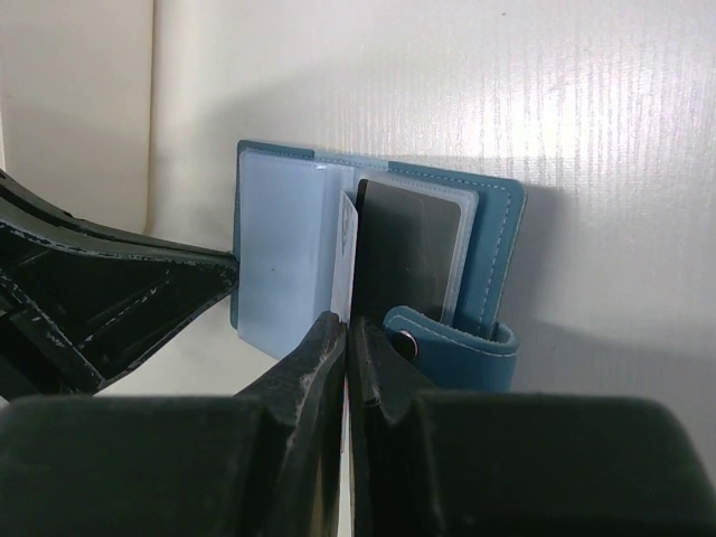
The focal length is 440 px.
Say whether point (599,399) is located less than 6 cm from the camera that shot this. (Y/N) Y
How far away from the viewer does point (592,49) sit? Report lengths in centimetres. 12.0 cm
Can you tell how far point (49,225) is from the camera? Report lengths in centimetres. 17.2 cm
